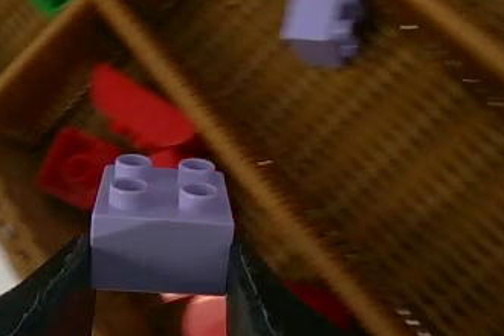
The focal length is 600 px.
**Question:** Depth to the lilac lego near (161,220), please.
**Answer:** Looking through the camera, the lilac lego near (161,220) is about 5.2 inches away.

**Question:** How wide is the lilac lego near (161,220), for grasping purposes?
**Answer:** To fit around the lilac lego near (161,220), the fingers should spread 1.2 inches.

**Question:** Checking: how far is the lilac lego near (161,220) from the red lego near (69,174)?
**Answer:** In the real scene, the lilac lego near (161,220) and the red lego near (69,174) are separated by 6.5 inches, point to point.

